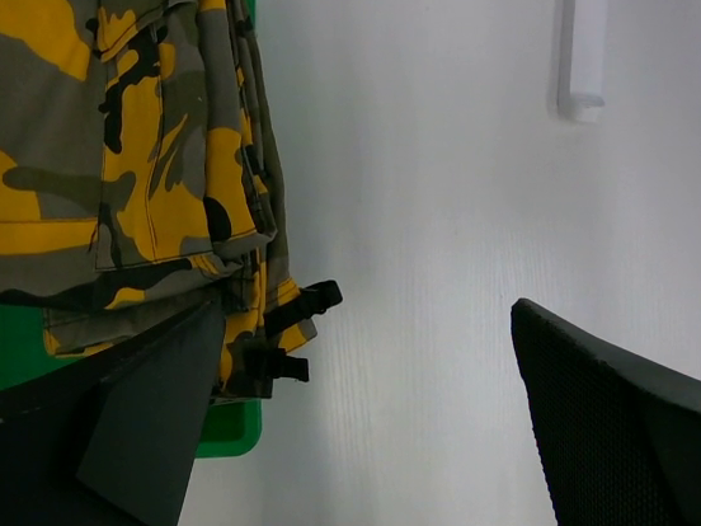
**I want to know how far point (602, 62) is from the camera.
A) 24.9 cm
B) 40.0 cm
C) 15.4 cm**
B)

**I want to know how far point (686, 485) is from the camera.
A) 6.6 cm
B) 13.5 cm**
A)

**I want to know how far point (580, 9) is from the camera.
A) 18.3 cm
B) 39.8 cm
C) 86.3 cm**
B)

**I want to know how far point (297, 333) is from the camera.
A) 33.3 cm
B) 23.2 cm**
A)

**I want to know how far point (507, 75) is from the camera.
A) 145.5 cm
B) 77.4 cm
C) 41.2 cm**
C)

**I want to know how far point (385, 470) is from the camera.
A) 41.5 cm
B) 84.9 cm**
A)

